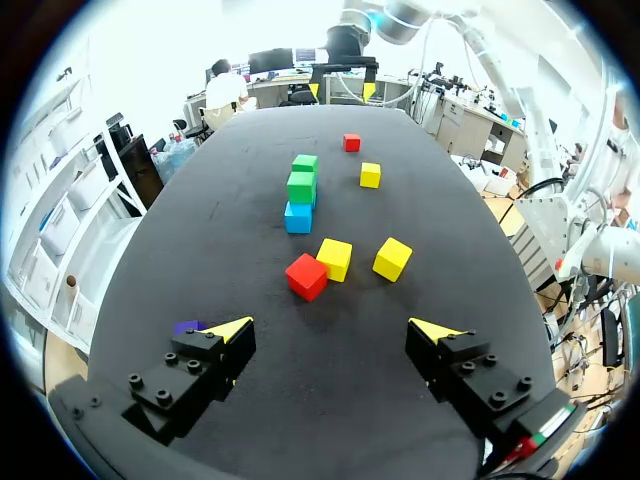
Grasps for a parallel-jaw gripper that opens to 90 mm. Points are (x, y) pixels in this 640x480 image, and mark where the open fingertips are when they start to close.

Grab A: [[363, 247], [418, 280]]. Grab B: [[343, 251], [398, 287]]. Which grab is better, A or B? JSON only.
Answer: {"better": "A", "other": "blocked"}

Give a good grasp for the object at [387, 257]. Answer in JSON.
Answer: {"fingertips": [[371, 253], [409, 275]]}

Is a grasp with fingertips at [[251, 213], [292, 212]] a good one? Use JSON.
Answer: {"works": false, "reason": "slips"}

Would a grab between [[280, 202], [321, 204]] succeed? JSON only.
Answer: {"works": true}

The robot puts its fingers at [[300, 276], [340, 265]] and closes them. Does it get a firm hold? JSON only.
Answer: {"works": false, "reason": "too_narrow"}

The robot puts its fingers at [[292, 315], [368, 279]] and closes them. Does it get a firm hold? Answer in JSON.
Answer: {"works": false, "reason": "slips"}

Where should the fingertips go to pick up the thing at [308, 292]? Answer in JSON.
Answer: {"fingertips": [[282, 283], [357, 259]]}

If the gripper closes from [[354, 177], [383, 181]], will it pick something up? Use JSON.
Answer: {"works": true}

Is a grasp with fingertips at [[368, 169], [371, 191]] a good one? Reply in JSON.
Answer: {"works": true}

